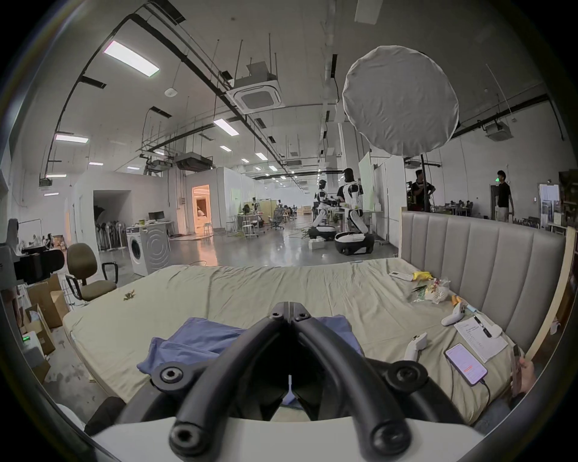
Question: Give the 3D distance separating the surface at [192, 171] and the shirt at pixel [199, 340]. Give it in m.
Answer: I'd say 8.78 meters.

Question: distance the surface at [253, 215] and the surface at [184, 352]
Give it in m.
Answer: 6.46 meters or so.

Question: hey which is further back, the shirt at pixel [199, 340] or the surface at [184, 352]
Answer: That's the shirt at pixel [199, 340].

Question: Distance of the surface at [339, 165] relative to the surface at [240, 275]? Give it in m.
Answer: Around 7.51 meters, point to point.

Question: Depth of the surface at [240, 275] from the viewer? Give it in m.
Answer: 1.09 meters, roughly.

Question: Estimate the camera's range to the surface at [253, 215]. Give it in m.
Answer: Looks like 6.67 meters.

Question: Distance from camera: which is greater, the surface at [138, 234] or the surface at [192, 171]?
Answer: The surface at [192, 171] is deeper.

